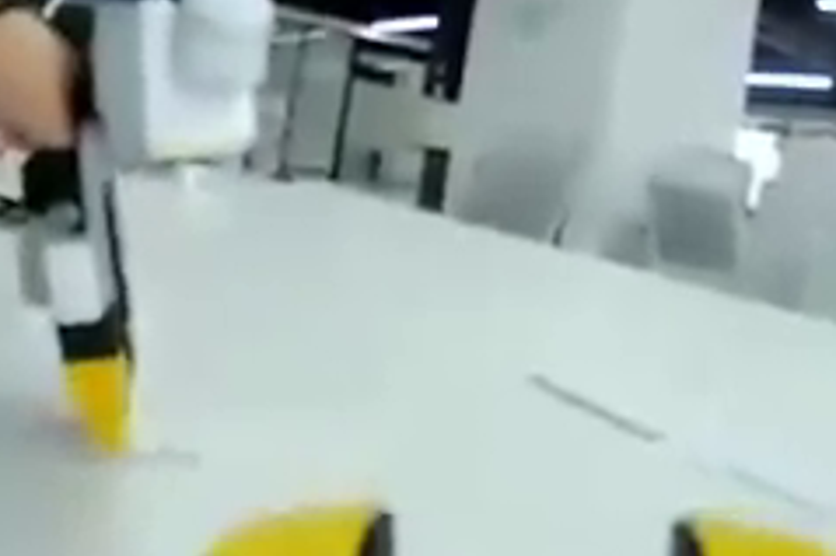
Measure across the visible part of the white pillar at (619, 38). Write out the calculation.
Physical size ~ 125.8 cm
Edge pixels: (475, 17), (748, 58)
Apparent size = sqrt((748 - 475)**2 + (58 - 17)**2) = 276 px
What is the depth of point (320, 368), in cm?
45.4
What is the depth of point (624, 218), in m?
2.789
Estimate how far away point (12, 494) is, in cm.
20.5
